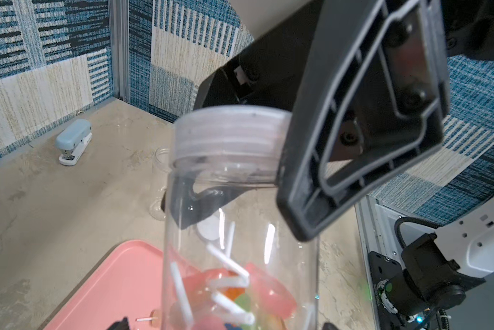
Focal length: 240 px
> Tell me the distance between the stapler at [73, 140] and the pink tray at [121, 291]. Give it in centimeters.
about 28.3 centimetres
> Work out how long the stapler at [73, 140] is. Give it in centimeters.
about 9.3 centimetres
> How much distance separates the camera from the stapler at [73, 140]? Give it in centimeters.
about 44.5 centimetres
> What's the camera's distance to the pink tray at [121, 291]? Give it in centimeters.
about 33.3 centimetres
